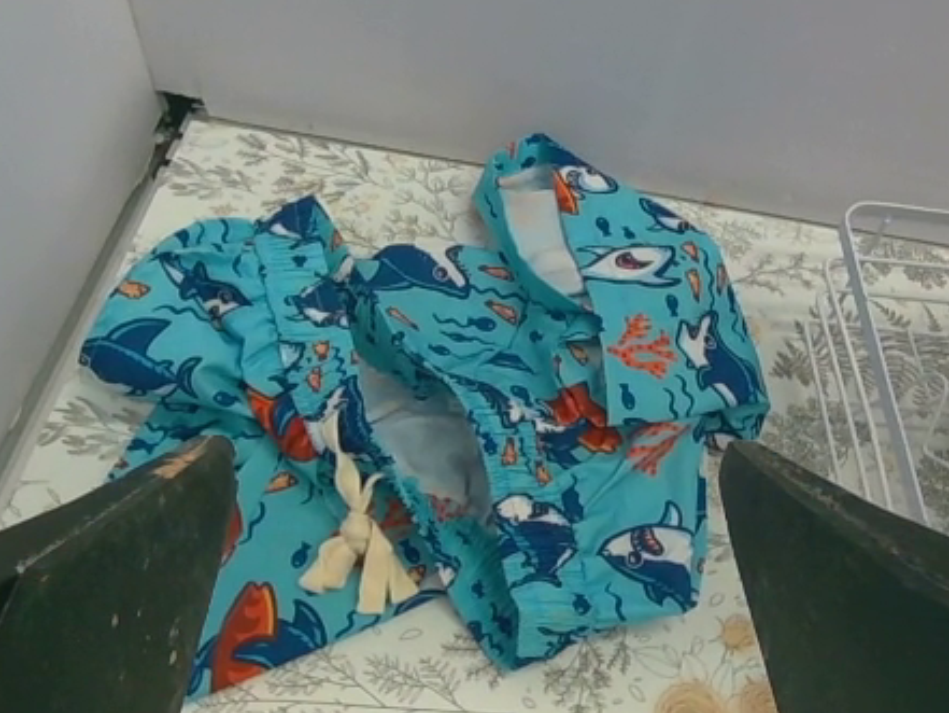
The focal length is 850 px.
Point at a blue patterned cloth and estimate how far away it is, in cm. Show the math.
Location: (532, 386)
Opposite edges: (390, 247), (499, 664)
Span in pixels = sqrt((499 - 390)^2 + (664 - 247)^2) = 431 px
Real span: about 25.6 cm
Distance from the camera = focal length * real span / span in pixels = 850 * 25.6 / 431 = 50.5 cm
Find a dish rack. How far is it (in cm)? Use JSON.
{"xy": [915, 328], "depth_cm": 58.9}
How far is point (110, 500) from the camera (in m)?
0.11
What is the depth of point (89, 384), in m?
0.50
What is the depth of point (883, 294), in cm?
60.2
